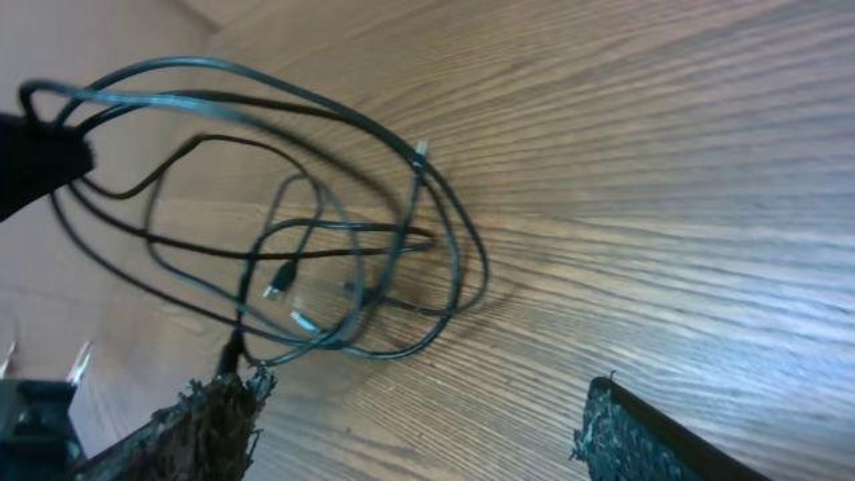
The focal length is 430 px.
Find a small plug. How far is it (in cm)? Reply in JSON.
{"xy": [286, 274], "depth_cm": 44.5}
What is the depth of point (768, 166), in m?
0.199
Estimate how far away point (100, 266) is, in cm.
83.7
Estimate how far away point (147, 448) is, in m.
0.062
